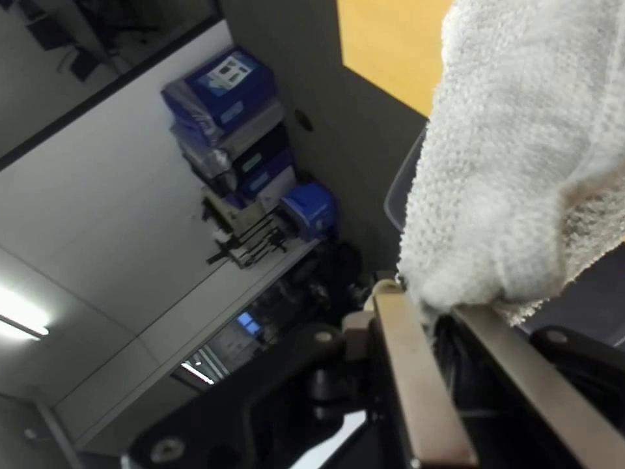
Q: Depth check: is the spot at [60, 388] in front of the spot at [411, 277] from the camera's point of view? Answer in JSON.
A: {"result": false}
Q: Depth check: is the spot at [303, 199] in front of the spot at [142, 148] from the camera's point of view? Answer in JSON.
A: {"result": false}
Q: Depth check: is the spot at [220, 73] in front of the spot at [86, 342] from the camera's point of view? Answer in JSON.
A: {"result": true}
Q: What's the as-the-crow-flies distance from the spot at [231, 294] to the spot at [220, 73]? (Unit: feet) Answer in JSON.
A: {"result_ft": 8.7}
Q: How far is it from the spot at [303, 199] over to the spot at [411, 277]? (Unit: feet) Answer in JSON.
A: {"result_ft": 15.8}
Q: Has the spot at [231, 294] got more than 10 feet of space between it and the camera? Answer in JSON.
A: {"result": true}
